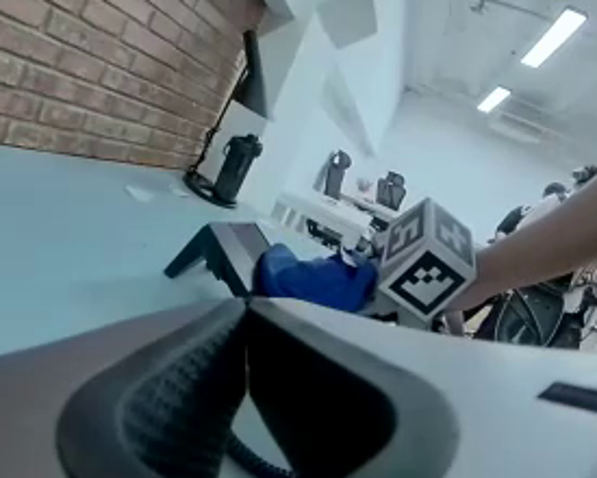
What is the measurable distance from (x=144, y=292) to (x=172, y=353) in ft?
1.121

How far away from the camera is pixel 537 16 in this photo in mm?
2915

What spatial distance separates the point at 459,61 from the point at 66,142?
5980 millimetres

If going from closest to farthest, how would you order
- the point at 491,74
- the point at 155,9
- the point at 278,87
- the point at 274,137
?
the point at 155,9, the point at 278,87, the point at 274,137, the point at 491,74

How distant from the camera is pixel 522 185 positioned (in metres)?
5.687

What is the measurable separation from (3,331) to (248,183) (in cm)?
103.6

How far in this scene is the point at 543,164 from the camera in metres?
5.665

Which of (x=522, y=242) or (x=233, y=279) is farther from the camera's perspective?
(x=233, y=279)

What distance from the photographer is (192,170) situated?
100.2cm

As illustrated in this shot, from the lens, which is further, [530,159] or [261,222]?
[530,159]

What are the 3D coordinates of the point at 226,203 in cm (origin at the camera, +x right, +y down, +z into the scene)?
(-20.2, -9.7, 91.8)

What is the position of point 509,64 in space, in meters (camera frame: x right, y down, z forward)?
(3.369, -2.427, 4.235)

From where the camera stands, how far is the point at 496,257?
1.091ft

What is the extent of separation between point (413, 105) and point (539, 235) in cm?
634.8

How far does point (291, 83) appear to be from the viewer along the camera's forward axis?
1118mm

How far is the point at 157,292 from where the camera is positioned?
1.313 ft

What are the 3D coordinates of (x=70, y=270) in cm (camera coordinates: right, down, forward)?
(-25.6, 5.0, 33.3)

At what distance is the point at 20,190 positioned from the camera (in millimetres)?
396

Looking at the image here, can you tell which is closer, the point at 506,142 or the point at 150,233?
the point at 150,233

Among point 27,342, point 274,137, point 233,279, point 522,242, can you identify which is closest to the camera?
point 27,342

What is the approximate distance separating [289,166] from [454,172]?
5.258 meters

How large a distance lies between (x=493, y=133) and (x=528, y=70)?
5.404 ft

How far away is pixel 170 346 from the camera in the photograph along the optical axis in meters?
0.084
